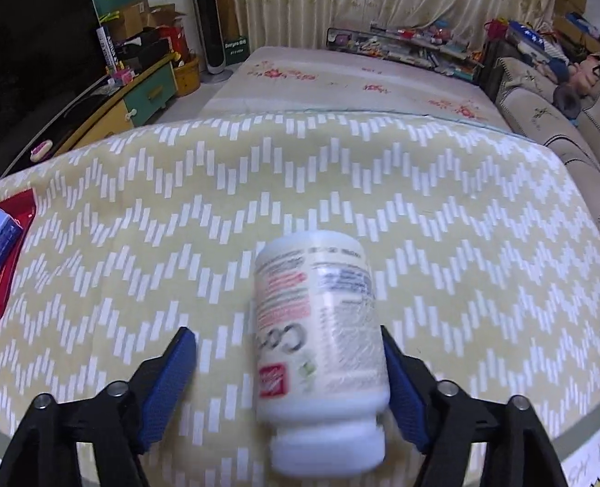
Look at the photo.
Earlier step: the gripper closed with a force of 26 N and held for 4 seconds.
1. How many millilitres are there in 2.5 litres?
There are 2,500 millilitres in 2.5 litres.
2. From where the camera is, is the zigzag-patterned tablecloth seen at (189, 216) the more distant one compared to the white plastic bottle seen at (317, 326)? (yes/no)
Yes.
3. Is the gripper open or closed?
The gripper is open, with its two fingers spread apart.
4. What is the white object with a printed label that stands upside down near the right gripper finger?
It is a plastic bottle resting on its cap.
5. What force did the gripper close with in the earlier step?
The gripper closed with a force of 26 N.
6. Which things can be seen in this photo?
In view are a white labelled bottle, a patterned tablecloth, two gripper fingers, a sofa, a curtain, a cabinet with a green drawer and a dark screen.
